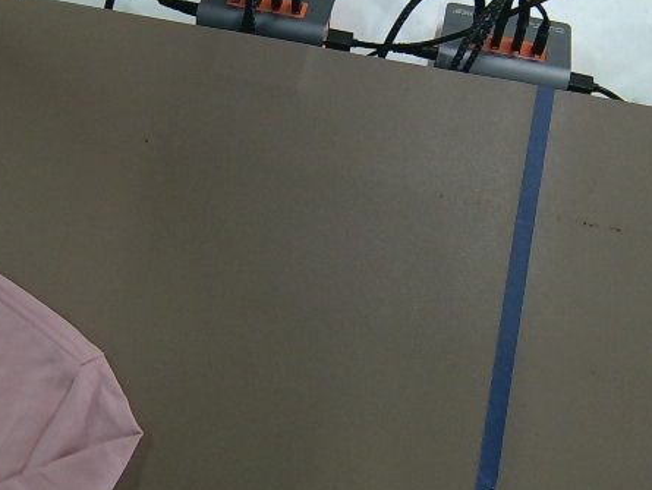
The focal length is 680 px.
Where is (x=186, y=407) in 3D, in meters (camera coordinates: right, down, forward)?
(-0.070, 0.082, 0.339)

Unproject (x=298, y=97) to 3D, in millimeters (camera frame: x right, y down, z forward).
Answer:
(-16, -84, 391)

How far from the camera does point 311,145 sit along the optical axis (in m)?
0.382

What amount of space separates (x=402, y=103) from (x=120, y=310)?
0.633ft

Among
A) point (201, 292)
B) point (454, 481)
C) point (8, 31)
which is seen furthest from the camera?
point (8, 31)

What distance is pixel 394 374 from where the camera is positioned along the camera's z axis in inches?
13.53

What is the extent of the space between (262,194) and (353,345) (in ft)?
0.318

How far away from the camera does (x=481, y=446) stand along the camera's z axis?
1.091ft

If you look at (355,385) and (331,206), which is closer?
(355,385)

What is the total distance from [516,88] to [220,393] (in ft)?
0.779

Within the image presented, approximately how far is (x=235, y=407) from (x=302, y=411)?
1.34 inches

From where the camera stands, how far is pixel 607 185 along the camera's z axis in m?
0.374

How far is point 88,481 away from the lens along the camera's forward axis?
0.327 m

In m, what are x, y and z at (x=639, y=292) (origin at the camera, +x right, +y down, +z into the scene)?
(0.166, 0.025, 0.356)

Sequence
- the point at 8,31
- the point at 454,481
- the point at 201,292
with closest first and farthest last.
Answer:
the point at 454,481
the point at 201,292
the point at 8,31

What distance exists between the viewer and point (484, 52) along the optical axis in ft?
1.575

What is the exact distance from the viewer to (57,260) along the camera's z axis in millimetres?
363

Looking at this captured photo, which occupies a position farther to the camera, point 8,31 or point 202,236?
point 8,31

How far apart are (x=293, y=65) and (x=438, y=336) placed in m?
0.177

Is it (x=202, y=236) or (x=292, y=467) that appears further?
(x=202, y=236)

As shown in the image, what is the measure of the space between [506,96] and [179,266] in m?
0.207

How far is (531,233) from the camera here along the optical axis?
366 millimetres

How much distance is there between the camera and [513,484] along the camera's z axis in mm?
327
